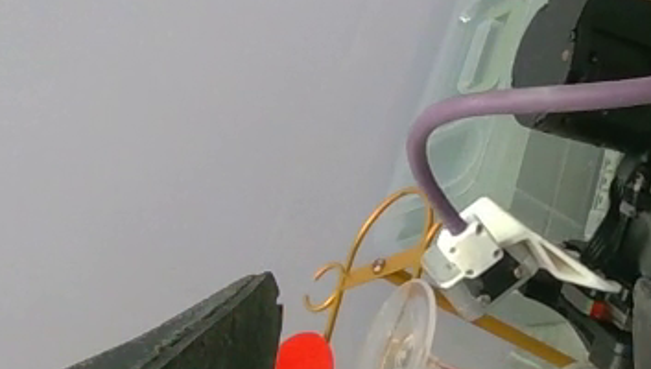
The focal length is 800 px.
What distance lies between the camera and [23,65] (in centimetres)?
72.6

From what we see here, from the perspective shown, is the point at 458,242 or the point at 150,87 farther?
the point at 150,87

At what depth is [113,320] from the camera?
71.3cm

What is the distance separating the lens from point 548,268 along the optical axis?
0.333 metres

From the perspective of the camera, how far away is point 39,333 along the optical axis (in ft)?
2.265

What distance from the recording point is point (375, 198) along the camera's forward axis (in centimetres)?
83.3

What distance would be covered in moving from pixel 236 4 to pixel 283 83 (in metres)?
0.088

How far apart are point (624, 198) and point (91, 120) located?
517 millimetres

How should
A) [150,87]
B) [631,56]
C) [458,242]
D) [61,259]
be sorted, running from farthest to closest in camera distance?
1. [150,87]
2. [61,259]
3. [458,242]
4. [631,56]

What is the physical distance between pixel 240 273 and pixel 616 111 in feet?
1.647

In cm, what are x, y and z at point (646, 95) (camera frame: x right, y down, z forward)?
(11.9, -3.4, 28.1)

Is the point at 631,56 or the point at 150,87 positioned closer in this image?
the point at 631,56

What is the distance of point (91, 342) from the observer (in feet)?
2.309

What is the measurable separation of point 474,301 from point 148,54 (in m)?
0.515

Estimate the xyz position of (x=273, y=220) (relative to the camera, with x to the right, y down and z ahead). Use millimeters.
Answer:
(-45, 34, 784)

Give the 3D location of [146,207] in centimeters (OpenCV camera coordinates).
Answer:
(-15.1, 2.1, 74.3)

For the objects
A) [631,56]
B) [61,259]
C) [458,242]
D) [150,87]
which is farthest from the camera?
[150,87]

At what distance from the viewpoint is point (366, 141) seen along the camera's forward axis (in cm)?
84.3

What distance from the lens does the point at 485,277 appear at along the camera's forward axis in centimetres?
32.5

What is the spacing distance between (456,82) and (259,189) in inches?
8.72

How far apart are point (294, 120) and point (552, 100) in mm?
535

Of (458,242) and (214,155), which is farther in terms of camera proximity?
(214,155)

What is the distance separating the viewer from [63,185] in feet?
2.363
